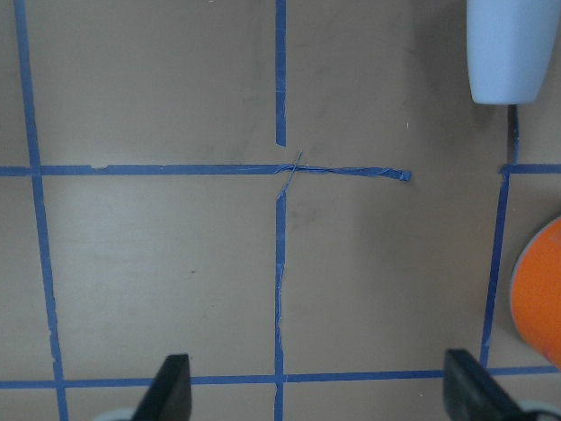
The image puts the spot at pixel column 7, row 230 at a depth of 42.4 centimetres.
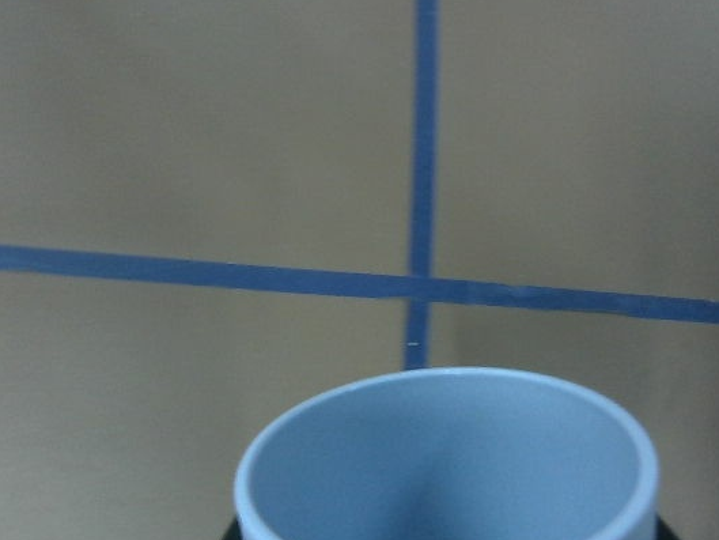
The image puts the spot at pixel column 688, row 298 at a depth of 26.9 centimetres.
